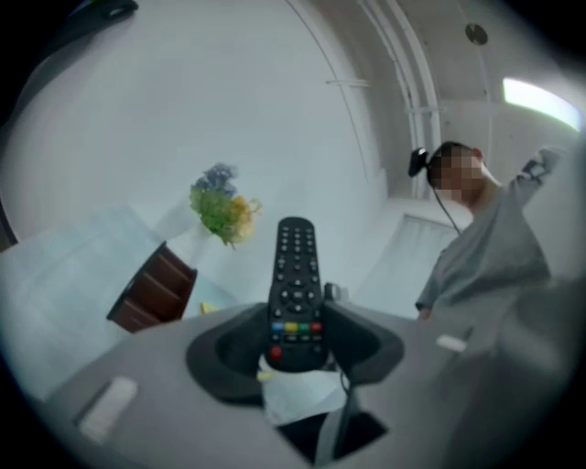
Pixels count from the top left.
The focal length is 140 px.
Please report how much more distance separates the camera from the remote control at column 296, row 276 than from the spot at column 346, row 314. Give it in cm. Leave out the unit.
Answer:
3.8
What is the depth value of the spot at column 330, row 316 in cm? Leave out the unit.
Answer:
8.3
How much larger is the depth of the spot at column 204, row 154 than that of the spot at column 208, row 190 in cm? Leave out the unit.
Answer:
13.7
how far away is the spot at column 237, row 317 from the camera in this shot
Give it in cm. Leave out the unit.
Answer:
6.9
